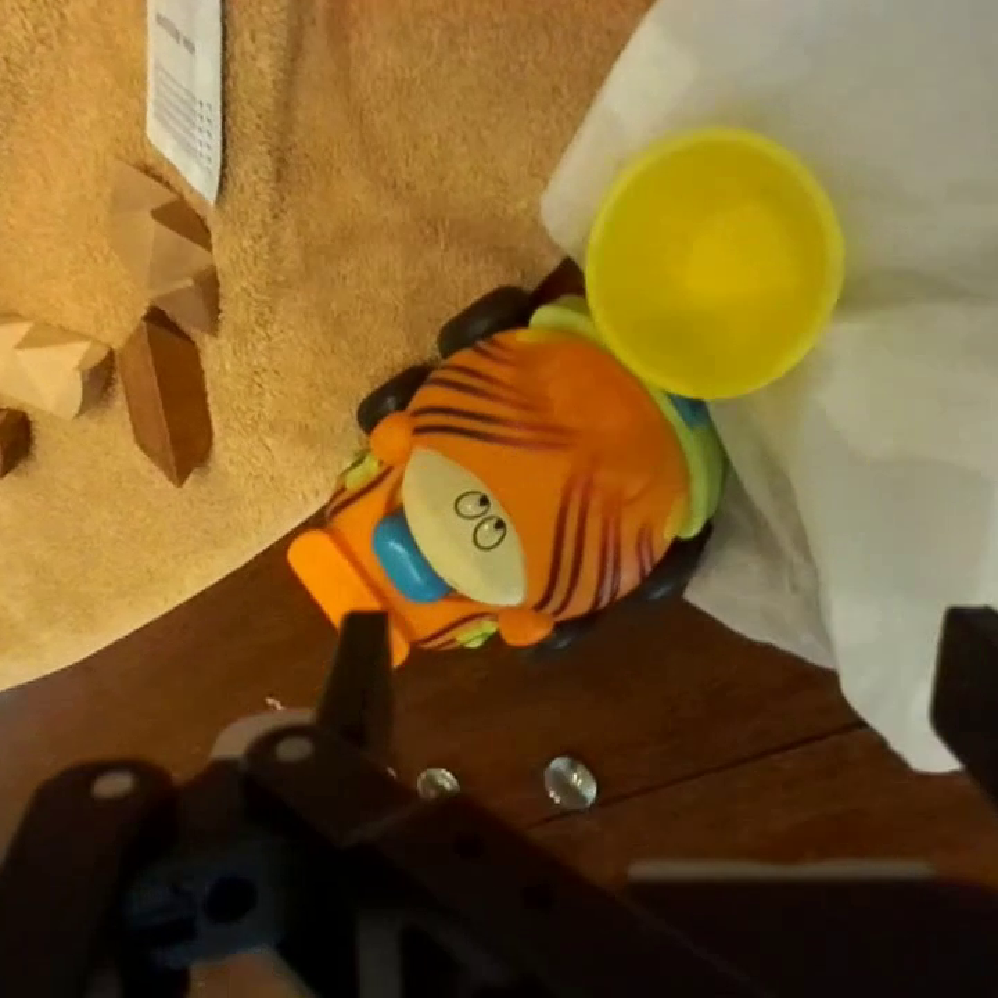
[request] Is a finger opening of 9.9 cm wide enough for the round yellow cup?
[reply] yes
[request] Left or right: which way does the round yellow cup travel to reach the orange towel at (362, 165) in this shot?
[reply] left
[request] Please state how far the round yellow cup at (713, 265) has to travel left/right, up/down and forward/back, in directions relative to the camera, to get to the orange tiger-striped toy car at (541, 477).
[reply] left: 3.9 cm, down: 4.9 cm and forward: 1.7 cm
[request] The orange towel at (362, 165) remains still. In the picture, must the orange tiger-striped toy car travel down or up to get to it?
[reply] up
